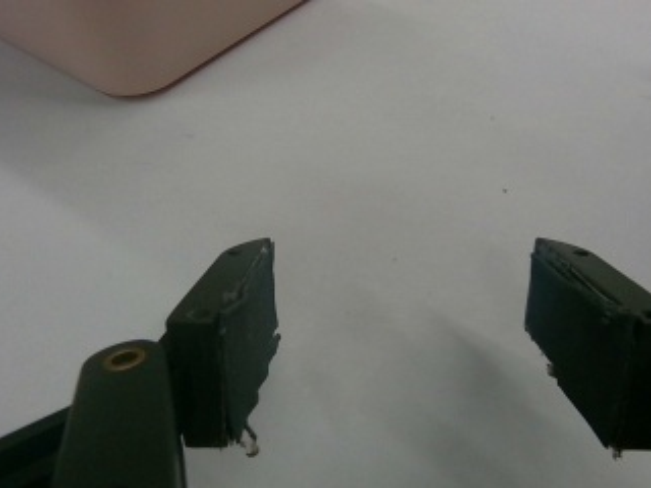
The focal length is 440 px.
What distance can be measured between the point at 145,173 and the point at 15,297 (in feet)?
0.178

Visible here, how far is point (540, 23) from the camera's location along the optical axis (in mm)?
218

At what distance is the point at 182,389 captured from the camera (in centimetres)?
6.8

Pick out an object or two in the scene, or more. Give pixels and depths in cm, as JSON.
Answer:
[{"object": "box", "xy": [116, 39], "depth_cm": 15.8}]

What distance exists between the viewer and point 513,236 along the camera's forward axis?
140 mm

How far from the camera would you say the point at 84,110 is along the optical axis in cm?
17.9

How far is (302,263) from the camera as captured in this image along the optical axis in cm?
13.6

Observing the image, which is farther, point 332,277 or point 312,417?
point 332,277

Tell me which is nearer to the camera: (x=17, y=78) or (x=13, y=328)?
(x=13, y=328)

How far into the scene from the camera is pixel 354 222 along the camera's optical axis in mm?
145

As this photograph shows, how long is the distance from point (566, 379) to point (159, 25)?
0.170 meters

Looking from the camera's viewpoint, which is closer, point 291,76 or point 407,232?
point 407,232

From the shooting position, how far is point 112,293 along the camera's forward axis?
13.2 cm

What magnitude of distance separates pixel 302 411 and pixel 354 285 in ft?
0.126

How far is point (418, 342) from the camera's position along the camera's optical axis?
120mm

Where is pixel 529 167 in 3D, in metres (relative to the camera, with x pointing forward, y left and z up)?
(0.158, -0.076, 0.028)

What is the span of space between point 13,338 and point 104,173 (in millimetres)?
61

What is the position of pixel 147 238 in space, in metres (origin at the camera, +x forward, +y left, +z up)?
(0.142, 0.055, 0.002)
